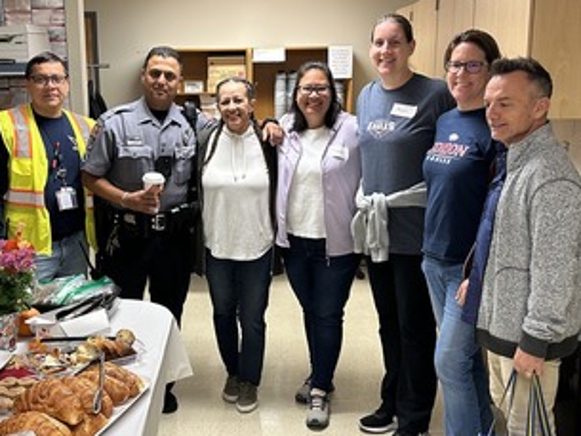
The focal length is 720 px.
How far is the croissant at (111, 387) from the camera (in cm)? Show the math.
Edges: (85, 369), (131, 397)
Physical size ≈ 12.1 cm
Size in pixels = √((131 - 85)² + (397 - 369)²) = 54 px
Depth = focal length · physical size / size in pixels = 720 · 12.1 / 54 = 161.3 cm
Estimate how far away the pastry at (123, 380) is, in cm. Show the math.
Edges: (105, 381), (143, 381)
Physical size ≈ 9.0 cm
Size in pixels = 143 - 105 = 38 px
Depth = focal length · physical size / size in pixels = 720 · 9.0 / 38 = 170.5 cm
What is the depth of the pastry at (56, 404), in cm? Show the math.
Edges: (26, 389), (93, 410)
Physical size ≈ 14.6 cm
Size in pixels = √((93 - 26)² + (410 - 389)²) = 70 px
Depth = focal length · physical size / size in pixels = 720 · 14.6 / 70 = 150.2 cm
